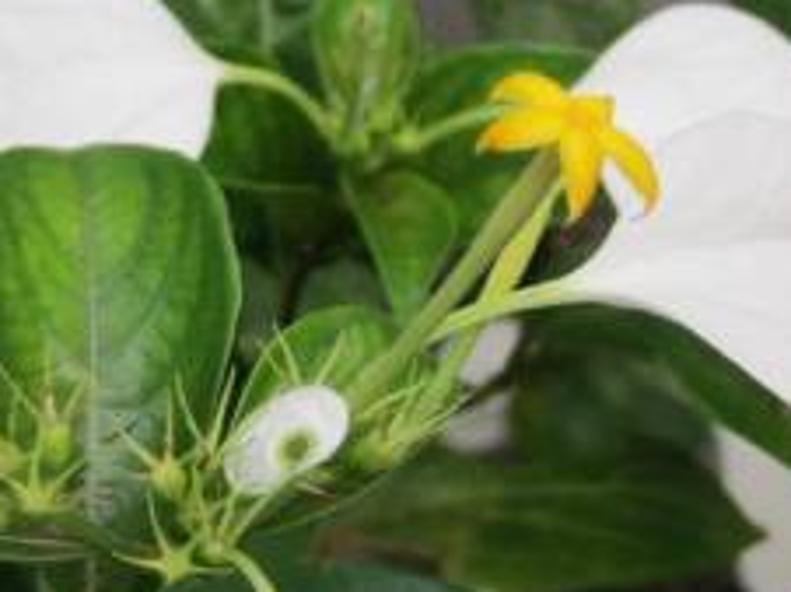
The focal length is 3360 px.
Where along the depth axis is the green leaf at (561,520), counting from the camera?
The green leaf at (561,520) sits about 437 millimeters away.
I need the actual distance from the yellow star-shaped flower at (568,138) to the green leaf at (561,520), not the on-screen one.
About 160 millimeters apart.
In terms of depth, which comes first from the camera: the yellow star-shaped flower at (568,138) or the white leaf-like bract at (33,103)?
The yellow star-shaped flower sits closer.
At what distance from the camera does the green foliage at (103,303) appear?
Close to 311 millimeters.
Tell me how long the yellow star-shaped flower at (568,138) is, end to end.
It comes to about 16 millimeters.
